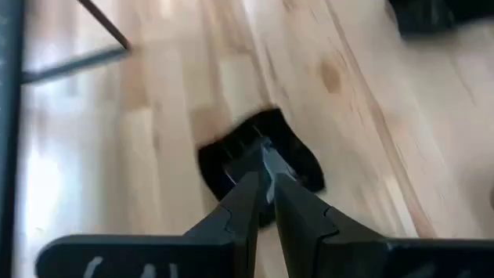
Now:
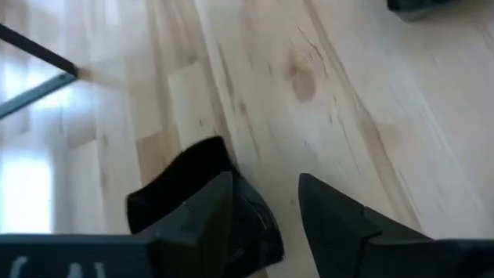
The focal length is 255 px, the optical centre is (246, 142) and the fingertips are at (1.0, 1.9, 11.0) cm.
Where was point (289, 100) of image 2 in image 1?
[320, 89]
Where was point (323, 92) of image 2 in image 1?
[346, 86]
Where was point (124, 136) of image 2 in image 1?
[177, 105]
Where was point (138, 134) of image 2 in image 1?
[190, 104]
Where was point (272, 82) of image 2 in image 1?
[307, 75]
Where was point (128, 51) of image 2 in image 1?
[181, 36]
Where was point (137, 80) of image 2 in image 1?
[189, 61]
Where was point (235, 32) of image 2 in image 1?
[278, 35]
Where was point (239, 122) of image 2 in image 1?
[280, 102]
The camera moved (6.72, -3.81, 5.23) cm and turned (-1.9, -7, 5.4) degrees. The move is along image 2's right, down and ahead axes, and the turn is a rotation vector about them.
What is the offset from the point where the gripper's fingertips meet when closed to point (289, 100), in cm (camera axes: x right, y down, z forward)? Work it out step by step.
Same point in image 1: (320, 89)
Lens distortion: small
With the camera's turn undone = (320, 89) rotated by (1.9, 7, -5.4) degrees = (350, 69)
Parallax in x = 350 - 289 = 61 px
Pixels from centre = 350 - 246 = 104 px
Depth = (focal length · move right - pixels from centre · move ahead) / parallax = (255 · 6.72 - 104 · 5.23) / 61 = (1713.6 - 543.92) / 61 = 1169.68 / 61 = 19.2 cm
Right of the camera = (x - centre x) · depth / focal length = (289 - 246) · 19.2 / 255 = 3.2 cm
Down from the camera = (y - centre y) · depth / focal length = (100 - 142) · 19.2 / 255 = -3.2 cm
From the fingertips = (right, down, depth) - fingertips = (3.2, -3.2, 19.2) - (1.0, 1.9, 11.0) = (2.2, -5.1, 8.2) cm
Between the fingers? no
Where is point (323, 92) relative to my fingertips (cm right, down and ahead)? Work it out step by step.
Same point in image 1: (346, 86)
Lens distortion: small
With the camera's turn undone = (346, 86) rotated by (1.9, 7, -5.4) degrees = (378, 62)
Parallax in x = 378 - 323 = 55 px
Pixels from centre = 378 - 246 = 132 px
Depth = (focal length · move right - pixels from centre · move ahead) / parallax = (255 · 6.72 - 132 · 5.23) / 55 = (1713.6 - 690.36) / 55 = 1023.24 / 55 = 18.6 cm
Right of the camera = (x - centre x) · depth / focal length = (323 - 246) · 18.6 / 255 = 5.6 cm
Down from the camera = (y - centre y) · depth / focal length = (92 - 142) · 18.6 / 255 = -3.6 cm
From the fingertips = (right, down, depth) - fingertips = (5.6, -3.6, 18.6) - (1.0, 1.9, 11.0) = (4.6, -5.5, 7.6) cm
Between the fingers? no
